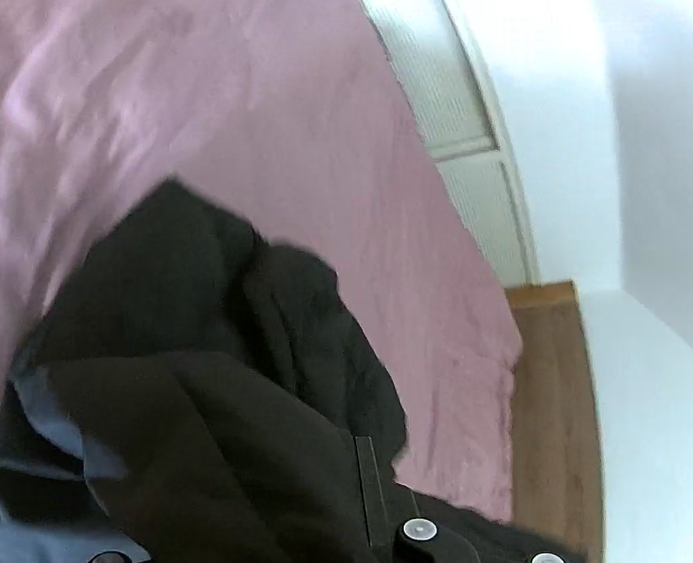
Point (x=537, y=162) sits 139.3 centimetres from the camera.
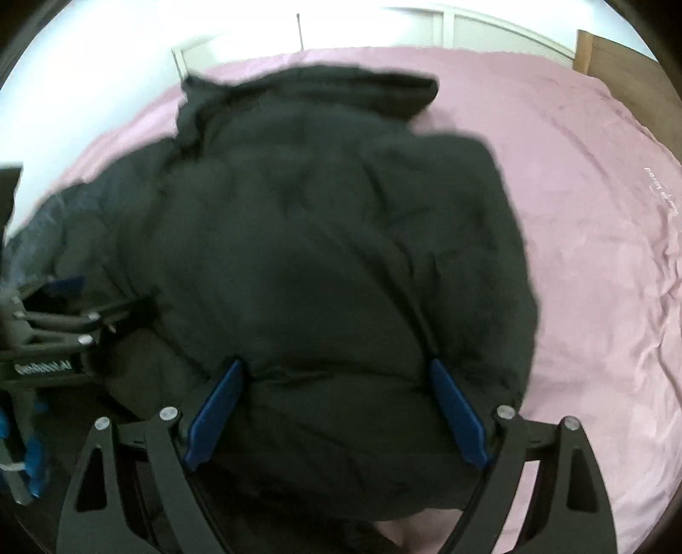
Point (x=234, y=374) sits 9.1 centimetres from the camera.
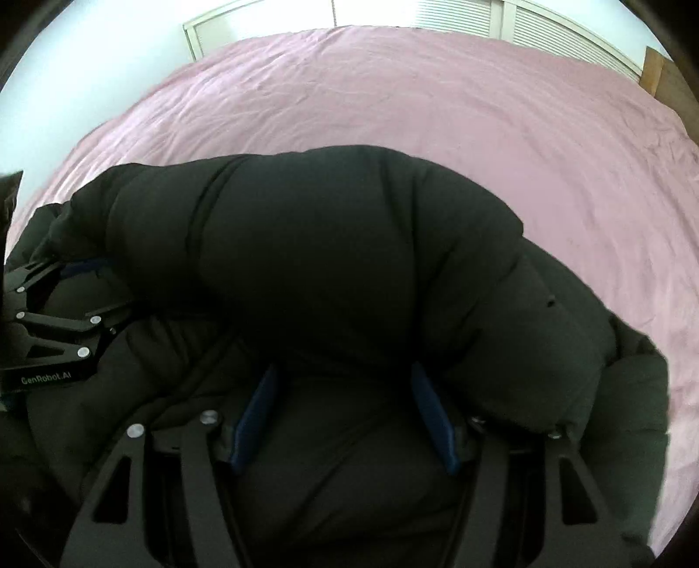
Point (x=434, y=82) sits 22.1 centimetres from the camera.
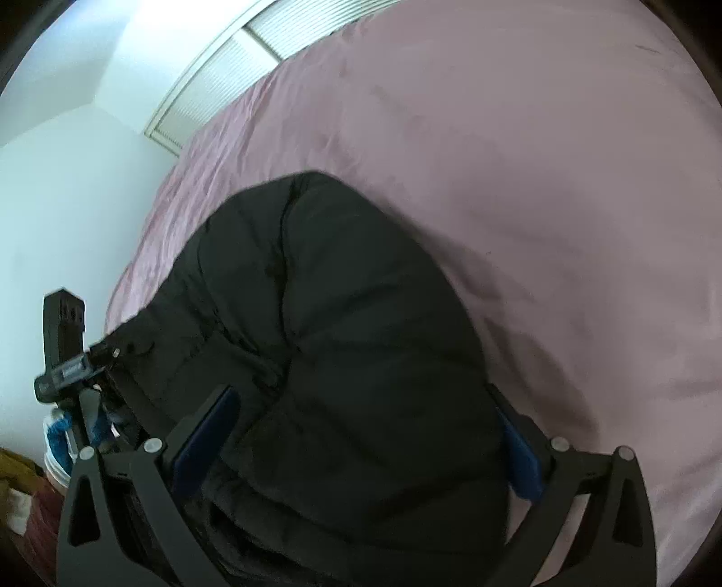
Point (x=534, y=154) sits 13.1 centimetres from the camera.
